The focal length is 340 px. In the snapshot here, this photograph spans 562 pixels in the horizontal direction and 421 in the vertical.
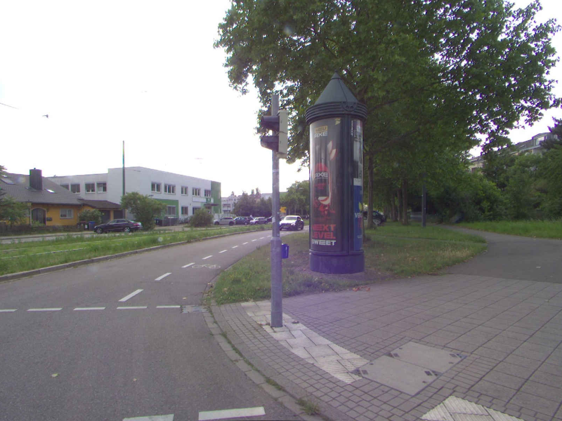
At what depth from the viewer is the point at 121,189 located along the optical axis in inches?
2189

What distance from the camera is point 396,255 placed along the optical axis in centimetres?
1266

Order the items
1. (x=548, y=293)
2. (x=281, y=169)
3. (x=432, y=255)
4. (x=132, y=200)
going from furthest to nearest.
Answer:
(x=132, y=200) > (x=432, y=255) > (x=548, y=293) > (x=281, y=169)

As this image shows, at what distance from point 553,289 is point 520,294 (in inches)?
40.6

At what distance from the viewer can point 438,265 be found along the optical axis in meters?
10.8

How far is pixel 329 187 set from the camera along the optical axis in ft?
30.2

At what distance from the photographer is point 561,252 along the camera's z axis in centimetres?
1410

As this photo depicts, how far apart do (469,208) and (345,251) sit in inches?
1464

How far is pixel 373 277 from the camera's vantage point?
9.10 m

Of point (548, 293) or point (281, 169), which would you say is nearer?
point (281, 169)

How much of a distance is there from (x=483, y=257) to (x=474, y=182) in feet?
78.2

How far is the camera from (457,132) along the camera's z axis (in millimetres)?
13229

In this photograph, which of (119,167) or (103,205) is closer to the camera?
(103,205)

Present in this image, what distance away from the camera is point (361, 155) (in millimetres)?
9559

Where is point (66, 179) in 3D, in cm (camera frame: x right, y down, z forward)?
(-3758, -531, 5893)

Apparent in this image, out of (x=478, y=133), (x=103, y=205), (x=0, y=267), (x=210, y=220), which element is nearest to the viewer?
(x=0, y=267)

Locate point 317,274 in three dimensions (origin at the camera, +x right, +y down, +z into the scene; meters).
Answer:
(0.83, 1.45, 8.09)

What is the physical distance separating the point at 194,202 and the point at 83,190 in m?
20.4

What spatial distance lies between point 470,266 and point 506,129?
6.86m

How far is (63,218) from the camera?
44303 mm

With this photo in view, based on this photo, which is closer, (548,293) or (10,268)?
(548,293)

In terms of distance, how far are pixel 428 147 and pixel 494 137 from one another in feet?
24.8

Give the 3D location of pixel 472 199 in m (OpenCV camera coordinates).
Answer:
(22.25, -1.21, 41.14)
